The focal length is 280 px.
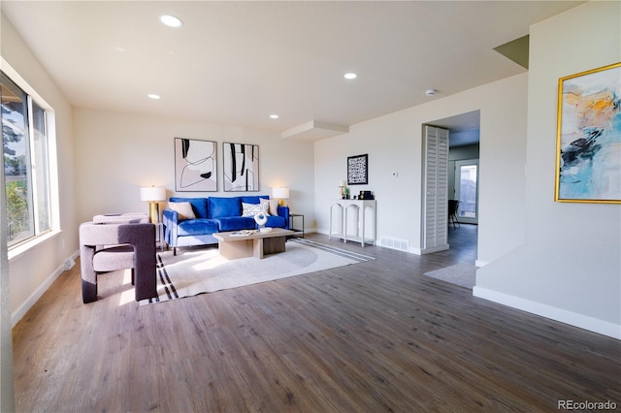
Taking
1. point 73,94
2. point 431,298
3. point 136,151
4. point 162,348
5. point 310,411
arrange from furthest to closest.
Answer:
point 136,151 > point 73,94 > point 431,298 > point 162,348 > point 310,411

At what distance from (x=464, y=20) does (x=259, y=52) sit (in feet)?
6.16

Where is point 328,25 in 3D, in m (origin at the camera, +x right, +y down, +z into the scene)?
(0.15, -1.56, 2.40)

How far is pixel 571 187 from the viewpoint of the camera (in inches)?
87.1

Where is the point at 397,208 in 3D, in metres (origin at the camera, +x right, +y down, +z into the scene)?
(1.57, 0.04, 5.03)

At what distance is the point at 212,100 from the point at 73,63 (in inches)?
64.9

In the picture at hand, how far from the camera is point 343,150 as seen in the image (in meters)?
6.25

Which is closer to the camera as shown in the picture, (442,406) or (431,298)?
(442,406)

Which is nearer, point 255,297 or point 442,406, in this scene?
point 442,406

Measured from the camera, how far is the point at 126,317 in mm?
2363

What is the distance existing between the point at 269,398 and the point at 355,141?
5196 mm

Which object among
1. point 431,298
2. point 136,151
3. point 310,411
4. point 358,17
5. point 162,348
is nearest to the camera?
point 310,411

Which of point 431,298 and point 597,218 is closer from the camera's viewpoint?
point 597,218

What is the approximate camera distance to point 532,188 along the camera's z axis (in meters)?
2.44

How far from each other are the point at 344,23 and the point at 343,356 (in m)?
2.60

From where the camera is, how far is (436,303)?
2.63 metres

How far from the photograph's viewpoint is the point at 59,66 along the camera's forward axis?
10.3 feet

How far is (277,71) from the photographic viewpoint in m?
3.28

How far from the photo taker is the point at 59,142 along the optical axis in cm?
376

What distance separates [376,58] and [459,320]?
2.67m

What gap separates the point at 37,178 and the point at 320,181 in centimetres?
509

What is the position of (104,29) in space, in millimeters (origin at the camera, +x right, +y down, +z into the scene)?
(-1796, -1542, 2430)

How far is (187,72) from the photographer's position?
3289mm
